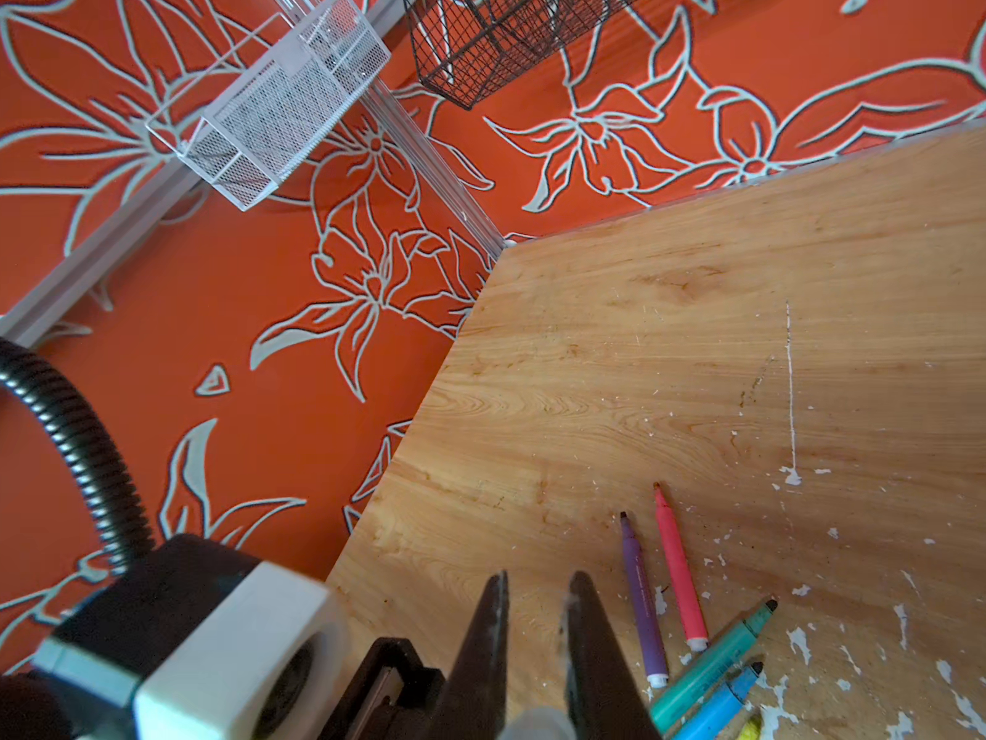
Would the fingertips end up beyond the pink pen at (680, 571) if the gripper moved forward exactly 0.23 m? Reply YES or NO.
Answer:
YES
Would moving right or moving left take the gripper away from the pink pen at (680, 571)?
Answer:
left
Does the gripper undershoot the green pen at (717, 660) with its fingertips when it advances 0.06 m in its pointing direction? Reply YES or NO.
Answer:
YES
what side of the green pen at (717, 660) is the gripper on, horizontally speaking, in this image?
Answer:
left
In the frame, are the gripper jaws left or right of the purple pen at (643, 609)?
Answer:
left
Would the gripper fingertips overshoot the purple pen at (643, 609) given a forward move of 0.3 m? Reply YES or NO.
Answer:
YES
